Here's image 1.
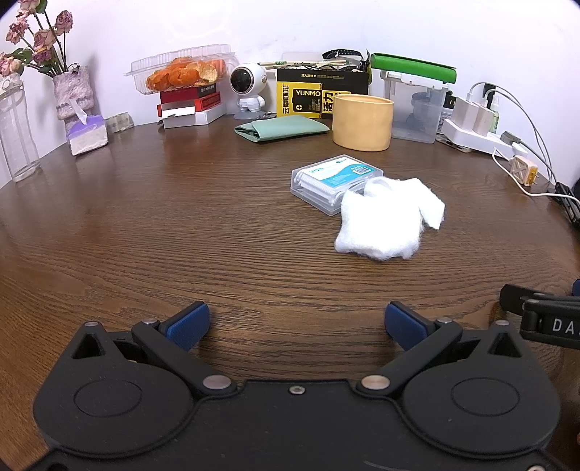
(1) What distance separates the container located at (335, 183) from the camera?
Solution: 0.236 m
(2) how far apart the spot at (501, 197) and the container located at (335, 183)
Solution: 0.243 m
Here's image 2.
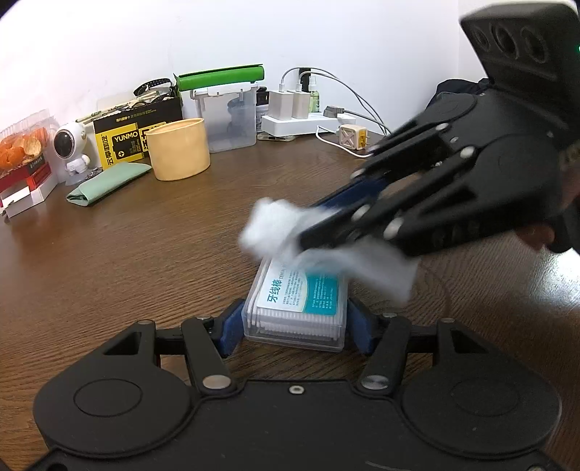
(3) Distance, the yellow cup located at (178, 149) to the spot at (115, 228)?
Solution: 0.143 m
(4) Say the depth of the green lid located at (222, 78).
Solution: 0.390 m
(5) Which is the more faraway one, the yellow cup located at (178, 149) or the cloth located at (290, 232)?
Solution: the yellow cup
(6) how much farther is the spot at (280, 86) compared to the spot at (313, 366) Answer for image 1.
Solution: 0.370 m
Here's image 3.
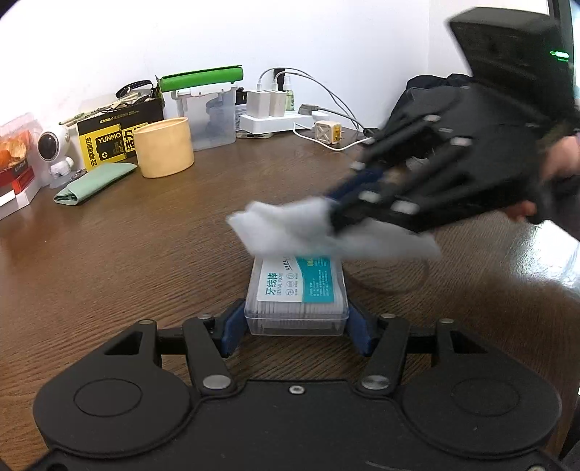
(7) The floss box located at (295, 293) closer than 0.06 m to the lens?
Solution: no
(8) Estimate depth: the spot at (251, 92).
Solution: 0.483 m
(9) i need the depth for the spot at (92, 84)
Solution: 0.385 m
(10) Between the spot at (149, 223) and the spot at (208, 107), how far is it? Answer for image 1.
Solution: 0.415 m
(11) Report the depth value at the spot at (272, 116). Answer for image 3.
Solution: 0.517 m
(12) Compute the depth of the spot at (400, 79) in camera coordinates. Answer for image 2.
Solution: 0.725 m
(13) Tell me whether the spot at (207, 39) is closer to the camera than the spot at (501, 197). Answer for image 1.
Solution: no
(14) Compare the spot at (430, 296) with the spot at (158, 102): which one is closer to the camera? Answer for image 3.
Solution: the spot at (430, 296)
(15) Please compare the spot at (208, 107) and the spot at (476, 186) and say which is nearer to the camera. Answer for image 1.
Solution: the spot at (476, 186)
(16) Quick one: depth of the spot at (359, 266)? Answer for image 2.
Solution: 0.121 m
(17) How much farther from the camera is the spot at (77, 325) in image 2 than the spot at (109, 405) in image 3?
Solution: 0.102 m
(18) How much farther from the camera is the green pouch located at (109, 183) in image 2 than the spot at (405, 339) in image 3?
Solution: 0.258 m
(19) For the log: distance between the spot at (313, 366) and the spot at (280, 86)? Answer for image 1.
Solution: 0.534 m
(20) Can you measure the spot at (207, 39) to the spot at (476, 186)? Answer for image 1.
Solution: 0.640 m
